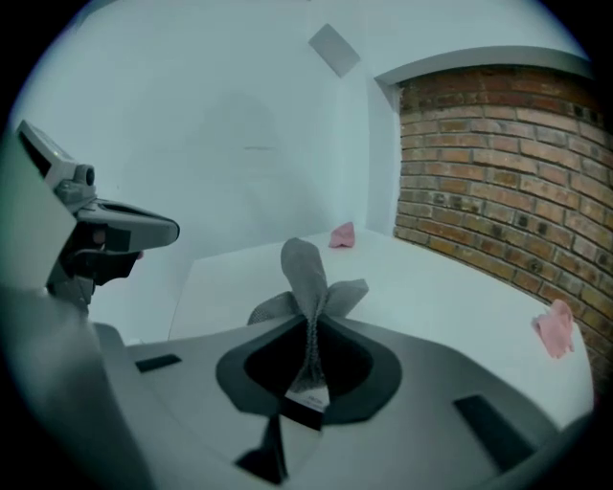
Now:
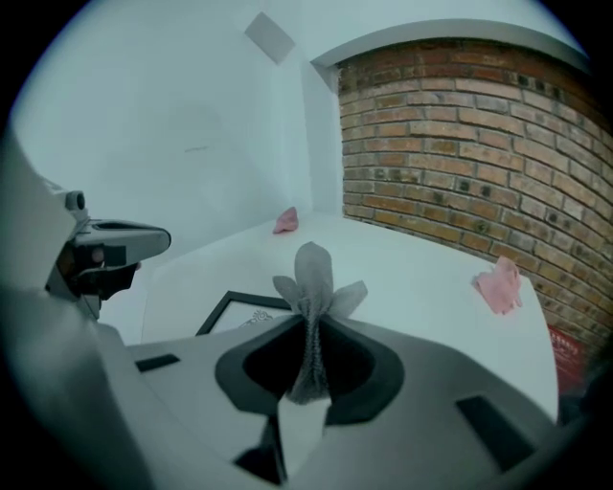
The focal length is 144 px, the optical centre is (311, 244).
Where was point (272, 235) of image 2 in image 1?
[327, 249]
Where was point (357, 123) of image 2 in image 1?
[419, 145]
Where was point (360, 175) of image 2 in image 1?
[418, 198]
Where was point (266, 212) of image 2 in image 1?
[316, 224]
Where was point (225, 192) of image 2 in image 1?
[280, 197]
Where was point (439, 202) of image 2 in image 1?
[497, 236]
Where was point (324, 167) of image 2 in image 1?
[382, 186]
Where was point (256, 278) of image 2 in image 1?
hidden
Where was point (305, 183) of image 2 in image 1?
[361, 199]
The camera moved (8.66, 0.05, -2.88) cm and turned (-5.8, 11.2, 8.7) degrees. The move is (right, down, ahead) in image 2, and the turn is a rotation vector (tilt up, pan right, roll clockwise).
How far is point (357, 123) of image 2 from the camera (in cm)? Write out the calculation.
Match in image 1: (419, 145)
Lens distortion: too large to triangulate
Depth ~ 49.9 cm
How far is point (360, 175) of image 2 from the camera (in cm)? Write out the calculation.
Match in image 1: (418, 198)
Lens distortion: too large to triangulate
Depth ~ 59.8 cm
